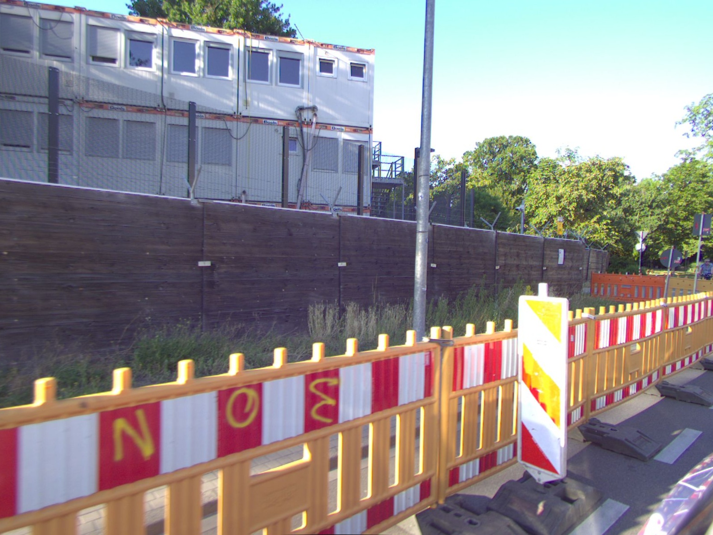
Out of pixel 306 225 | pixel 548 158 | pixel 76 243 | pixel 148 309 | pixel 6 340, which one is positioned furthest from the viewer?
pixel 548 158

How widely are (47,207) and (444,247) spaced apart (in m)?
7.16

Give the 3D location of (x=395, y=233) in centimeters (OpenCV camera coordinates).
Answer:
(74, -63, 855)

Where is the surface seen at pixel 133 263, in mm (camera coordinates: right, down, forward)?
(-2784, -44, 5398)

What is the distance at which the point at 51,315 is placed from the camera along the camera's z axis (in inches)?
189

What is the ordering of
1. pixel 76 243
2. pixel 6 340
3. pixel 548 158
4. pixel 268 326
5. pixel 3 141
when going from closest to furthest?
pixel 6 340, pixel 76 243, pixel 268 326, pixel 3 141, pixel 548 158

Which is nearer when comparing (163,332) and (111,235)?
(111,235)

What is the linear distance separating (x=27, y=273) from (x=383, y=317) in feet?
17.9

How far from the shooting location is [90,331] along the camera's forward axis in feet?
16.7

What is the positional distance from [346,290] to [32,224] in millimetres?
4605

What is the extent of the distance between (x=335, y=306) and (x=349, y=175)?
31.1 feet

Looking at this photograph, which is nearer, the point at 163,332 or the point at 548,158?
the point at 163,332

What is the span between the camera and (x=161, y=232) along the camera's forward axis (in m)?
5.61

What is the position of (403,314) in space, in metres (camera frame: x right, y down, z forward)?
(0.86, 0.84, 8.34)

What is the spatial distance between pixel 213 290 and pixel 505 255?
25.0 feet

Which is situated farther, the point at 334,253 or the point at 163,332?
the point at 334,253

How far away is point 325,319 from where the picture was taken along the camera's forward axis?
734cm

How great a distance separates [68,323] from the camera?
4.94 m

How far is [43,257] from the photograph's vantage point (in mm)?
4743

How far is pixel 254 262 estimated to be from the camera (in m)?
6.53

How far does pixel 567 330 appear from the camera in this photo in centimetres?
904

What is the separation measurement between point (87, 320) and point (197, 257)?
4.94ft

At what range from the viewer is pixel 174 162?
14.4 m
